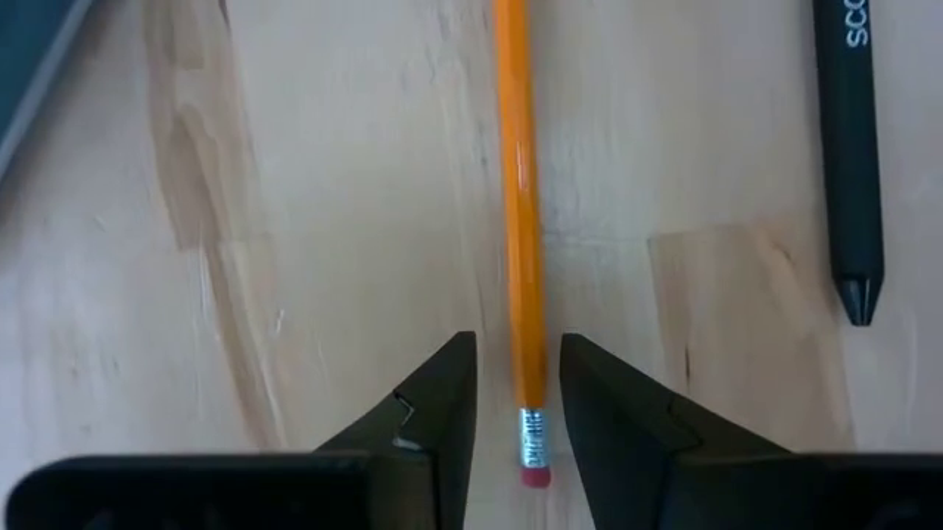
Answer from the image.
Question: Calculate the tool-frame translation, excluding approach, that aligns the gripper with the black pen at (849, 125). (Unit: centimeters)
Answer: 7.3 cm to the right, 5.0 cm up

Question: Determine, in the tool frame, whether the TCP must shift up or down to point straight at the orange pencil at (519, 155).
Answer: up

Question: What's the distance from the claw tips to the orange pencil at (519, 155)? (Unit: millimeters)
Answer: 45 mm

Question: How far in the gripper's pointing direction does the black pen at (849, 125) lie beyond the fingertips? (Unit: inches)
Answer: 0.5 in

